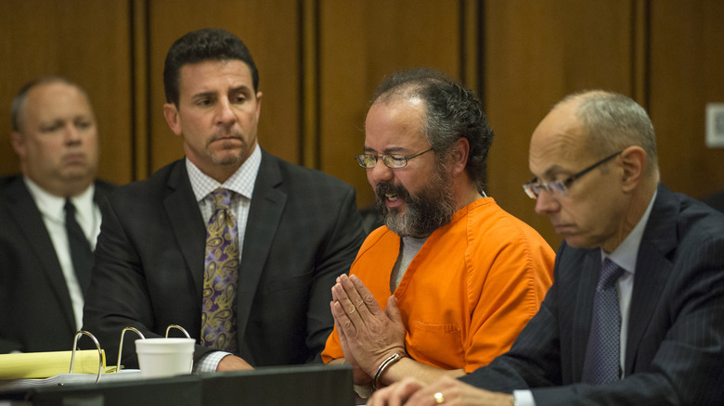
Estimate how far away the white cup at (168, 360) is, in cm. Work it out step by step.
Edge pixels: (136, 352), (194, 351)
True size ≈ 11.6 cm
Apparent size = √((194 − 136)² + (352 − 351)²) = 58 px
Focal length ≈ 3440 px
Distance from the camera = focal length × true size ÷ apparent size = 3440 × 11.6 ÷ 58 = 688.0 cm
